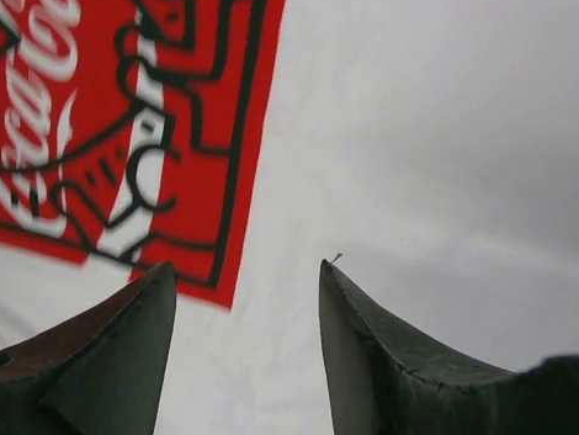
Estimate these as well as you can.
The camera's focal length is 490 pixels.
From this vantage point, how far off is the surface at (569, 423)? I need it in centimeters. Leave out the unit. 3.4
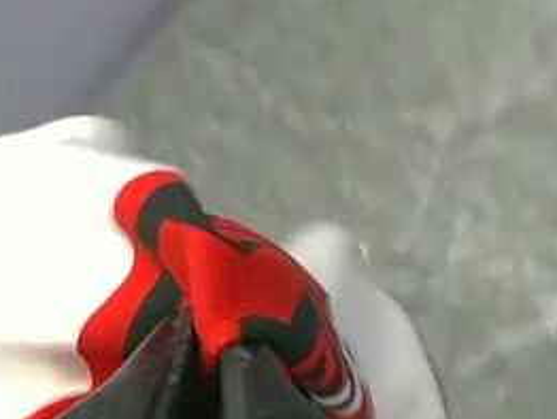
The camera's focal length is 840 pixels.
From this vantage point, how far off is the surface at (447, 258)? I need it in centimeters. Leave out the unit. 60.5
